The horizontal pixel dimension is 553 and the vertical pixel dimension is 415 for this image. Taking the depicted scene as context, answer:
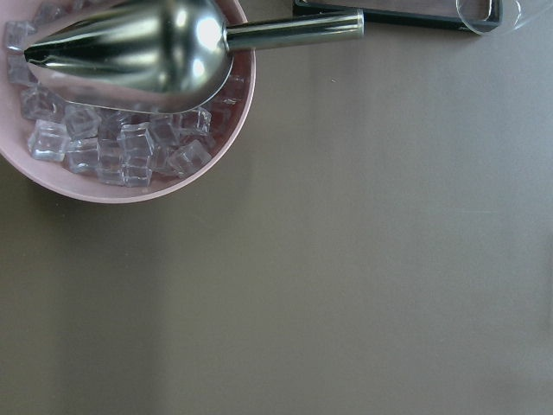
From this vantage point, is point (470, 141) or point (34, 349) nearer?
point (34, 349)

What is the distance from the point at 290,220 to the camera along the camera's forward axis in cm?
39.4

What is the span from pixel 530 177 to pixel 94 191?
0.42 m

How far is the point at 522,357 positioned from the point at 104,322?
1.387 ft

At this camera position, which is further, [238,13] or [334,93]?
[334,93]

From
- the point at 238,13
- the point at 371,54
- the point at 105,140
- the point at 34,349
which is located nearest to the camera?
the point at 238,13

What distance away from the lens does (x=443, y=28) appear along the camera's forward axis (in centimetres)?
41.5

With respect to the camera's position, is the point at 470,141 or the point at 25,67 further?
the point at 470,141

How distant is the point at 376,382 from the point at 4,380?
1.144 feet

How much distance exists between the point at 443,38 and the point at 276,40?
23.3 cm

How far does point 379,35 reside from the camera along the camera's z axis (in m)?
0.41

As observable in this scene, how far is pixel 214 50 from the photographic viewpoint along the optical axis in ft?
0.91

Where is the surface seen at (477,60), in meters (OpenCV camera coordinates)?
(0.210, -0.154, 0.420)

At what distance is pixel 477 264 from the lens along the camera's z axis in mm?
414

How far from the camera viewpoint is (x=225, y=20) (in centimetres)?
28.5

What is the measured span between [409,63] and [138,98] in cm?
27.5

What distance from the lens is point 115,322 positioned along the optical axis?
1.222 ft

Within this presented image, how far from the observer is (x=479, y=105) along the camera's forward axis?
0.42 m

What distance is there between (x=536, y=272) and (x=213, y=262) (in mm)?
337

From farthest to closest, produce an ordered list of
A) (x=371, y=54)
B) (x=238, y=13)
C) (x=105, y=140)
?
1. (x=371, y=54)
2. (x=105, y=140)
3. (x=238, y=13)

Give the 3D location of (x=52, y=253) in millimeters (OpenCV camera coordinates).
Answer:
(-208, 44, 368)

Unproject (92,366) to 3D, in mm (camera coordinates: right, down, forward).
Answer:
(-172, 148, 369)

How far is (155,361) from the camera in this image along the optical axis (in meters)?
0.38
